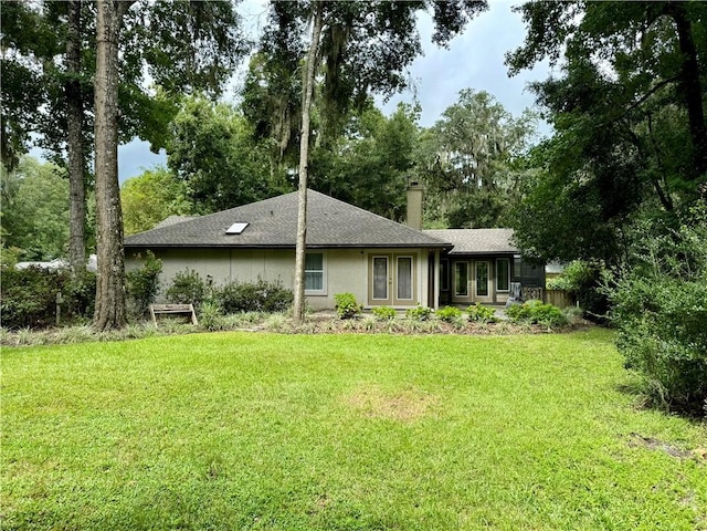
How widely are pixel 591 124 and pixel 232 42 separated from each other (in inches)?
373

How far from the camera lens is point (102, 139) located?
28.2 feet

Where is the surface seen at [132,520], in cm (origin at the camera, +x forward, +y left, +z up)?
(247, 136, -157)

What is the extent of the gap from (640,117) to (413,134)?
17.1m

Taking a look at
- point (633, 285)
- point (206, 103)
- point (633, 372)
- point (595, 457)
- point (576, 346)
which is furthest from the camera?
point (206, 103)

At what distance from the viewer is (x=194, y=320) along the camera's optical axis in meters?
9.96

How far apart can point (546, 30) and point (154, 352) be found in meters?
11.8

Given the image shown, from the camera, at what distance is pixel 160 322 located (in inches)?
376

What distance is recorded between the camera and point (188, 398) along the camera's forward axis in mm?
4500

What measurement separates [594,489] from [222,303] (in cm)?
1006

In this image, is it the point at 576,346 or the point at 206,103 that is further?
the point at 206,103

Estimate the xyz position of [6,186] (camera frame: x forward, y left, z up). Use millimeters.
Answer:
(28984, 25022, 5689)

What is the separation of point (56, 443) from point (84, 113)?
40.0 ft

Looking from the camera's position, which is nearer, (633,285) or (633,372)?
(633,285)

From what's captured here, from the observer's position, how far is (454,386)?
16.8ft

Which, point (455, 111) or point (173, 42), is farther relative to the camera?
point (455, 111)

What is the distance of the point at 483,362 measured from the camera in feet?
21.0

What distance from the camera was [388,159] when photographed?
85.9 ft

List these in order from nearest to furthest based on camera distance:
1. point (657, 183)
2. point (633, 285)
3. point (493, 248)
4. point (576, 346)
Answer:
point (633, 285) → point (576, 346) → point (657, 183) → point (493, 248)

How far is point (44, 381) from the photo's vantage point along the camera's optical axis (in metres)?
4.98

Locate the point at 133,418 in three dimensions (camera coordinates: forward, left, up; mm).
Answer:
(3900, 2136, -1483)

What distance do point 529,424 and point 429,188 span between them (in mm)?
25181

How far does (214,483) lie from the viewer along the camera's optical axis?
284cm
